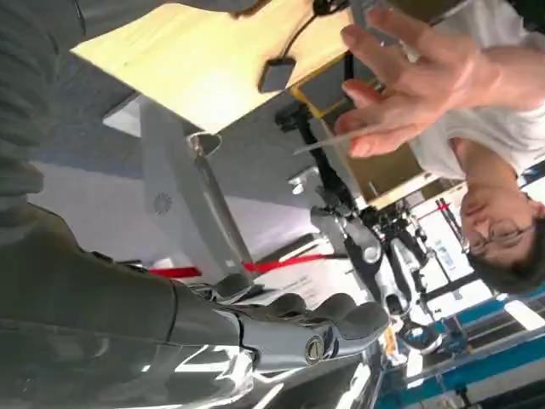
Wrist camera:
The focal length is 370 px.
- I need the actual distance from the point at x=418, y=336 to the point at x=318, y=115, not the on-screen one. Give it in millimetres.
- 1613 mm
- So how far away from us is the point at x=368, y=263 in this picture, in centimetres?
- 195.0 cm
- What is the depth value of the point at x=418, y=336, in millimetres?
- 2076 mm
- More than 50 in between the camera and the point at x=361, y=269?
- Yes
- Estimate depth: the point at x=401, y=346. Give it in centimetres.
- 215.4 cm
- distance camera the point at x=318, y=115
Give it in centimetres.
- 266.2 cm
